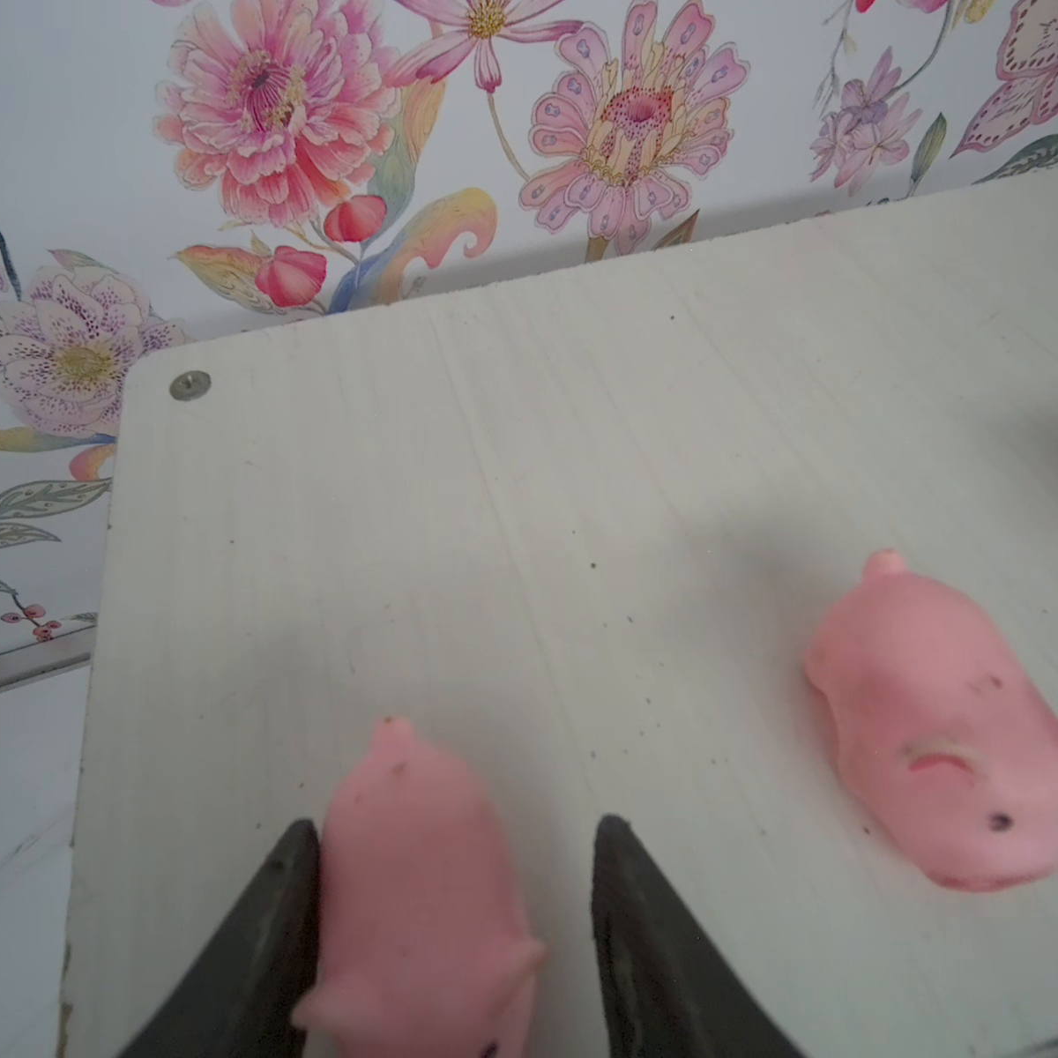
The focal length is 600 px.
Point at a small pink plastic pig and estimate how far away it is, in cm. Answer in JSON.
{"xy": [963, 762], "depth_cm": 8.7}
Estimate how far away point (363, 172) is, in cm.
34.5
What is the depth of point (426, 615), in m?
0.13
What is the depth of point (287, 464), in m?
0.16
